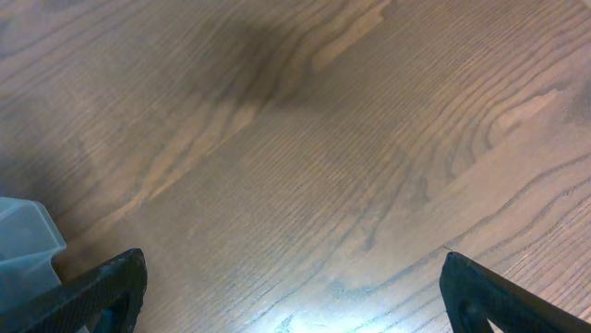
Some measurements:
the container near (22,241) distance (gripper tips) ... 13.8 in
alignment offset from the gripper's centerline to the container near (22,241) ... 11.0 in to the left, 5.0 in down
